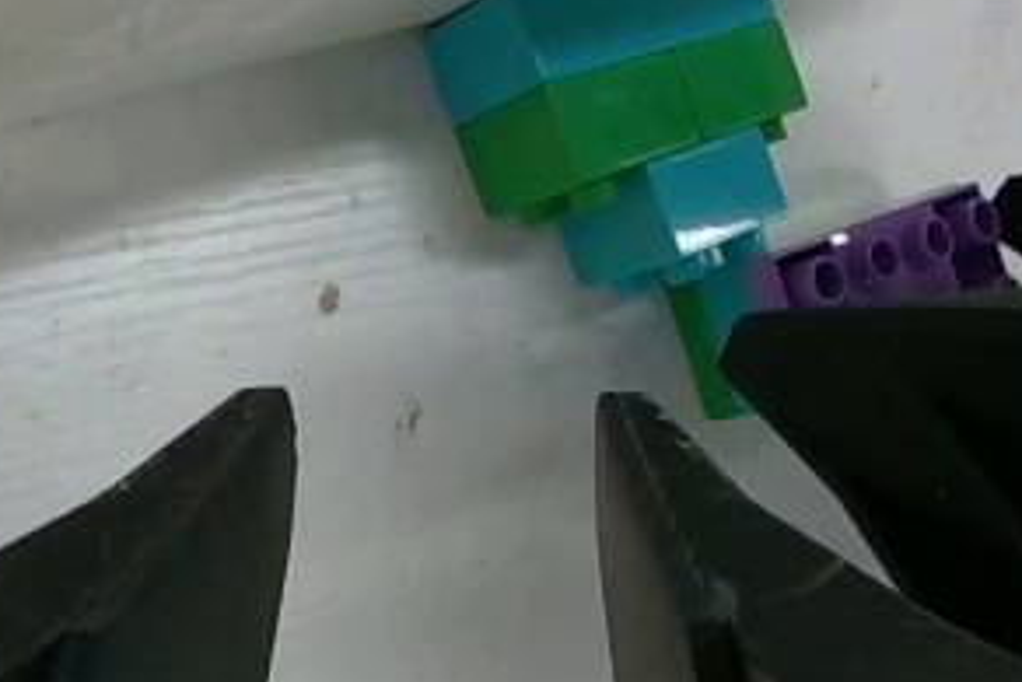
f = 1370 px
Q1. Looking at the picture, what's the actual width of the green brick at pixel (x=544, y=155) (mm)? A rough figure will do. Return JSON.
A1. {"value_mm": 22}

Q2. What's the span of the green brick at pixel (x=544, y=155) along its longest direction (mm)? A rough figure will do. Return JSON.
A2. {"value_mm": 43}

